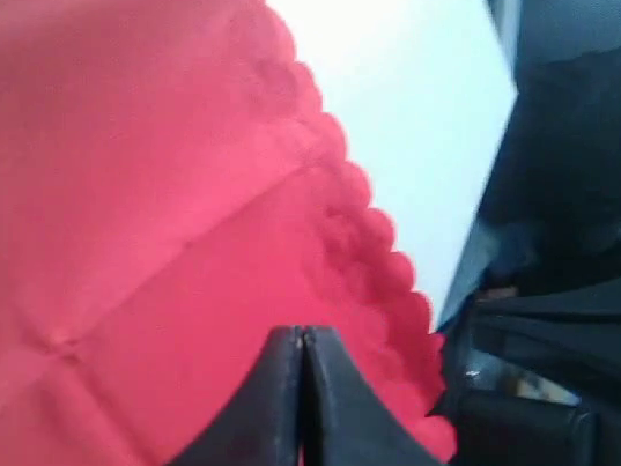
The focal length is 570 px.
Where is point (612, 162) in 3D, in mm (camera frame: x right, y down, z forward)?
(475, -111, 909)

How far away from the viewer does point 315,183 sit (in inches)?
13.65

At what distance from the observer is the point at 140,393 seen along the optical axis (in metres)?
0.254

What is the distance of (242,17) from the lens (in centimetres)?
30.1

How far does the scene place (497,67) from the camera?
647 mm

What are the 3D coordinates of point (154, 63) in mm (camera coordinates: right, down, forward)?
(-70, -76, 254)

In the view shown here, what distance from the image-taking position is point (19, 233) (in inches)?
8.20

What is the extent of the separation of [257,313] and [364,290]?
0.094 metres

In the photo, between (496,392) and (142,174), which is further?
(496,392)

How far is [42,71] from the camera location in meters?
0.213

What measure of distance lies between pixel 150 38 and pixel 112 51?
24mm

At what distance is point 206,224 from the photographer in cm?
28.1

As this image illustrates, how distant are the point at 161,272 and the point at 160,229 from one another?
20mm

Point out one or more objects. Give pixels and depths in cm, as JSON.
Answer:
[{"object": "red cloth", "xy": [143, 195], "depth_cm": 25.1}]

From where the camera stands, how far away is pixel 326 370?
0.314 feet

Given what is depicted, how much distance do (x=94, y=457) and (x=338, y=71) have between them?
0.277 metres

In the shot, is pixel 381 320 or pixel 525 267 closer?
pixel 381 320

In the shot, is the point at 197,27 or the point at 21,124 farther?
the point at 197,27
